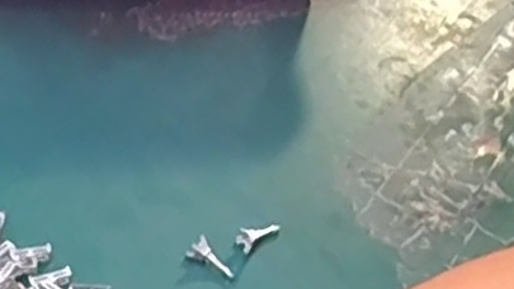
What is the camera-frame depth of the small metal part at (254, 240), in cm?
33.5
